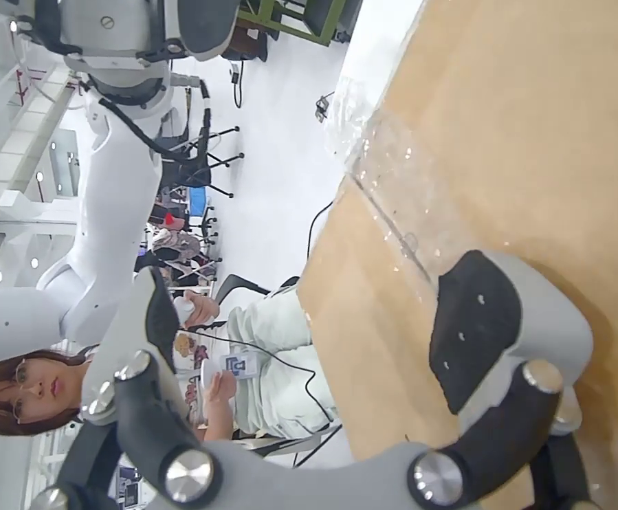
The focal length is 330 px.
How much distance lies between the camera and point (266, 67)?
9.047 feet

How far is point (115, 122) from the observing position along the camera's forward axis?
337 millimetres

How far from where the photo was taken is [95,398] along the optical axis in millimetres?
81

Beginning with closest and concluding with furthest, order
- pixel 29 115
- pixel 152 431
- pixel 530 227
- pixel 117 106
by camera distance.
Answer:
pixel 152 431 → pixel 530 227 → pixel 117 106 → pixel 29 115

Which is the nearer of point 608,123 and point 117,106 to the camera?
point 608,123

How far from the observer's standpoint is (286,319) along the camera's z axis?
894 millimetres

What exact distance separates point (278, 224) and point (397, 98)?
2.340 meters

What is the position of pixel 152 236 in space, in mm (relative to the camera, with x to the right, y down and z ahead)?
(-1890, -213, 3987)

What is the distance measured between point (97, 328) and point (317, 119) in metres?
1.780

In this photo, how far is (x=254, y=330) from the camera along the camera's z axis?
94.3 cm

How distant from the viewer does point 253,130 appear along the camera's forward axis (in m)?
3.041

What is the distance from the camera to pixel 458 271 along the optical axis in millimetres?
97

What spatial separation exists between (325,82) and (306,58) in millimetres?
374

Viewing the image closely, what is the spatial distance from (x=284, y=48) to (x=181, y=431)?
9.288 ft

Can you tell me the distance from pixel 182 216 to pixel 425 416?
4344mm

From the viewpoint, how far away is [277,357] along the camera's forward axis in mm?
895

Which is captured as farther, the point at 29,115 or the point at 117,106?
the point at 29,115

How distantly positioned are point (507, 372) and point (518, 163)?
0.197ft

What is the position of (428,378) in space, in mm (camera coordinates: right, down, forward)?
(48, 51, 131)

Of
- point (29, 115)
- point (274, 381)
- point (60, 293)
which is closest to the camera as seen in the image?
point (60, 293)

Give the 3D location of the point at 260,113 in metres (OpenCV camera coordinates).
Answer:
(-0.442, -1.237, 2.874)

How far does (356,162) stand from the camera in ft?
0.552

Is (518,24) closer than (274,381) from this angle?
Yes
